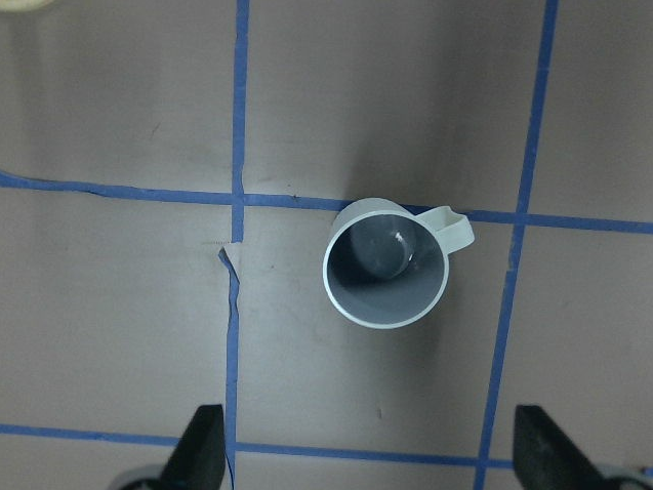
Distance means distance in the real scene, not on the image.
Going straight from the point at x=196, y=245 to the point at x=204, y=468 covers 29.5 centimeters.
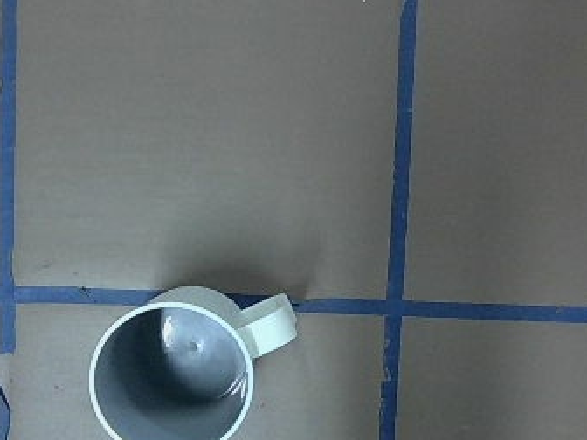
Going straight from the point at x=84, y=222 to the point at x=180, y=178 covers 6.5 centimeters.
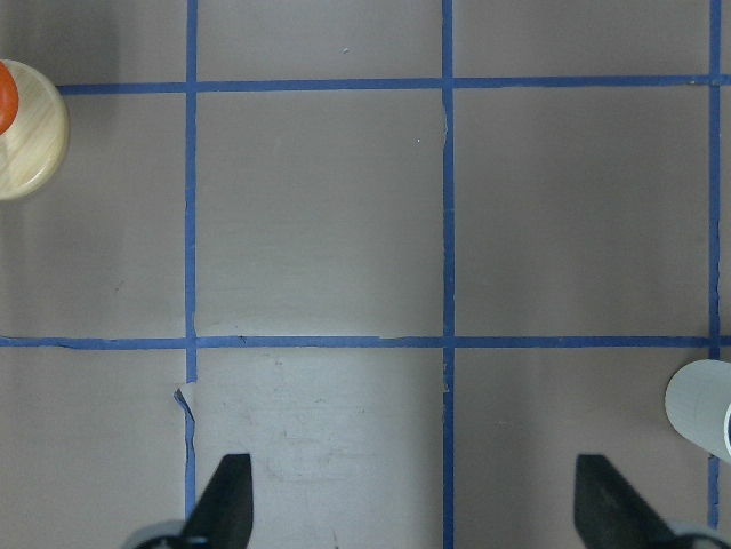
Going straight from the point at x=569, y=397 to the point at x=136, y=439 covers 40.6 centimeters.
